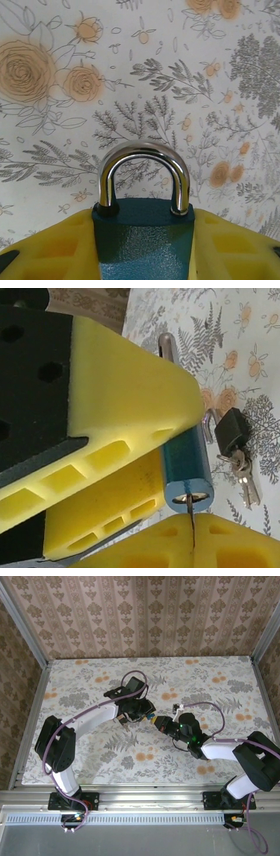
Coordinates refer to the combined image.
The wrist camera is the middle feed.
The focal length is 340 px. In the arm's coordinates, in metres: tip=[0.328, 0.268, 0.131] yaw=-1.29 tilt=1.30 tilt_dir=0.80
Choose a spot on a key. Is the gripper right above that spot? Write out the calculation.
Key: pixel (192, 521)
Going straight down, the gripper lands at: (193, 531)
Offset right in the picture ≈ 0.009 m
Offset up in the picture ≈ 0.000 m
Picture right, in the arm's axes = (cos(yaw), sin(yaw)) = (cos(-1.29), sin(-1.29)) = (0.277, -0.961)
Picture up, in the arm's axes = (-sin(yaw), cos(yaw)) = (0.961, 0.277)
Move = offset right × picture right + offset up × picture up = 0.009 × (0.277, -0.961) + 0.000 × (0.961, 0.277) = (0.002, -0.009) m
Target = tip + move = (0.328, 0.268) + (0.002, -0.009) = (0.330, 0.259) m
Length of the move = √(0.002² + (-0.009)²) = 0.009 m
Lined up (within 0.02 m)? 0.009 < 0.02, so yes
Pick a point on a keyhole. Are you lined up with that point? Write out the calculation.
Keyhole: pixel (189, 499)
Going straight down, the gripper lands at: (193, 531)
Offset right in the picture ≈ -0.002 m
Offset up in the picture ≈ 0.009 m
Picture right, in the arm's axes = (cos(yaw), sin(yaw)) = (cos(-1.29), sin(-1.29)) = (0.277, -0.961)
Picture up, in the arm's axes = (-sin(yaw), cos(yaw)) = (0.961, 0.277)
Move = offset right × picture right + offset up × picture up = -0.002 × (0.277, -0.961) + 0.009 × (0.961, 0.277) = (0.008, 0.004) m
Target = tip + move = (0.328, 0.268) + (0.008, 0.004) = (0.336, 0.272) m
Length of the move = √(0.008² + 0.004²) = 0.009 m
Lined up (within 0.02 m)? 0.009 < 0.02, so yes
